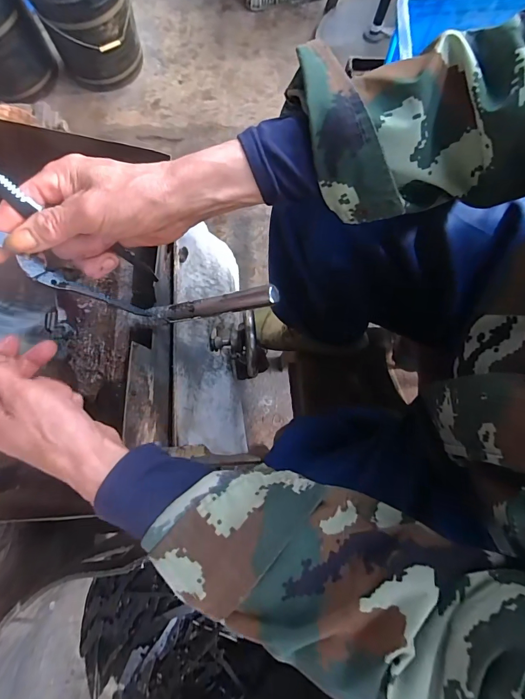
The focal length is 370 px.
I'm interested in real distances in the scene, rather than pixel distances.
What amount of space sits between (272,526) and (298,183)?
9.59 inches

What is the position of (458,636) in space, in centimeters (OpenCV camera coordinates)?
(9.8, 14.6, 21.0)

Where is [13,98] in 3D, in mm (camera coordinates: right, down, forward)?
(-1003, -1010, 1302)

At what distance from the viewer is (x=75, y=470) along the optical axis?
0.25 metres

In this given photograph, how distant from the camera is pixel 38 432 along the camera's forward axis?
249 mm

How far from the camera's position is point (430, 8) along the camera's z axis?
0.58m

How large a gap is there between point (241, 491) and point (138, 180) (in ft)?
0.76

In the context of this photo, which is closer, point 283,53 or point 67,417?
point 67,417

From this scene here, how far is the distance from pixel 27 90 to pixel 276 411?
5.258 ft

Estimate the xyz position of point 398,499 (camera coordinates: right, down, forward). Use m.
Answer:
(0.110, 0.123, 0.328)

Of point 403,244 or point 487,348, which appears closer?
point 487,348

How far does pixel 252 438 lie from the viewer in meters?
1.25

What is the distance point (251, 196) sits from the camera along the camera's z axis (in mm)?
275

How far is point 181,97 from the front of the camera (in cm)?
142.4

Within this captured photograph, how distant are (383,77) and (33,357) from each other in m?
0.36

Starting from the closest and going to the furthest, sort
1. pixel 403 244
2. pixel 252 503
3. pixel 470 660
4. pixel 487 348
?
pixel 470 660 < pixel 252 503 < pixel 487 348 < pixel 403 244

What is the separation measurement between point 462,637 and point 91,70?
185.2 cm

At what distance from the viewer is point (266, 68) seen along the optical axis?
4.763 feet

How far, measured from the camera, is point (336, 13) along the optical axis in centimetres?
148.4

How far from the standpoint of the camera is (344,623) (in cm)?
22.4

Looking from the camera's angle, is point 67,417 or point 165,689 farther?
point 165,689

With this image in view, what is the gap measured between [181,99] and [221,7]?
512 mm

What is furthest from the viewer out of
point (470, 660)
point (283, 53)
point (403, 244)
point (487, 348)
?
point (283, 53)
